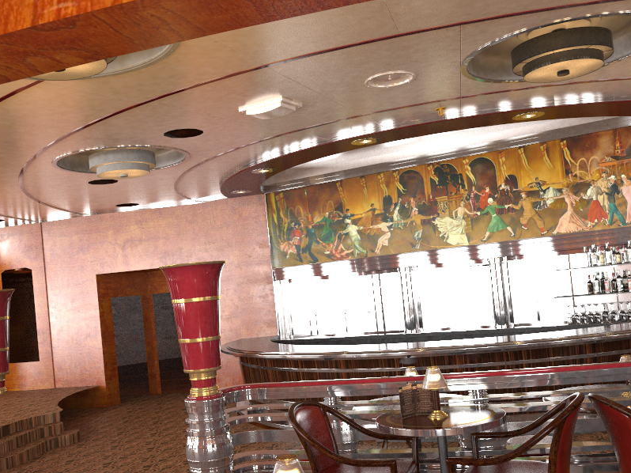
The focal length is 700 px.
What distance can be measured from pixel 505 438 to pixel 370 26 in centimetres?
291

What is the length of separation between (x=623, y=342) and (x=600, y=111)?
2.69 m

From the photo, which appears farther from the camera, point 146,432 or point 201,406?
point 146,432

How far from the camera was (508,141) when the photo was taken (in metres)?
10.3

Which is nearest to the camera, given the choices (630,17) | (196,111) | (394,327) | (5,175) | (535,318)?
(630,17)

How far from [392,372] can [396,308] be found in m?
3.42

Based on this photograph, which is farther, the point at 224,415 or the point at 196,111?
the point at 196,111

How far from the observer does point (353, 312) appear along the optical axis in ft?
38.6

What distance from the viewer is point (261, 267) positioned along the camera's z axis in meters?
12.3

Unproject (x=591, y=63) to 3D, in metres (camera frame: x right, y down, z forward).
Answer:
(2.27, -1.42, 5.96)

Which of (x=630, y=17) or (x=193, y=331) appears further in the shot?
(x=630, y=17)

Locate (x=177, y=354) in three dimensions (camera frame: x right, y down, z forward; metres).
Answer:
(-4.57, 3.91, 22.90)

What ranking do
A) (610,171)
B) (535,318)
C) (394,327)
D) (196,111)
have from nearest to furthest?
(196,111)
(610,171)
(535,318)
(394,327)

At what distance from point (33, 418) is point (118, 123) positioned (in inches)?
194

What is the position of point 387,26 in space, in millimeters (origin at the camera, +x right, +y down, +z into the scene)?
(502, -1480, 5053)

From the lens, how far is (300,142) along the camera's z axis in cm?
868

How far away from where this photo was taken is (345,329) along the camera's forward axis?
11807mm

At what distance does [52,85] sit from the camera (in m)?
5.51

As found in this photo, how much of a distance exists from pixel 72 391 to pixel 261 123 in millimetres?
7082

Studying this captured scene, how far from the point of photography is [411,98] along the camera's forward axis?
23.4 feet

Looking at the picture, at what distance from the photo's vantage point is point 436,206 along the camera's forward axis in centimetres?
1086

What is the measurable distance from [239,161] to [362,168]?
8.59 feet

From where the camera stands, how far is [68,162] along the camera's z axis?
28.8ft
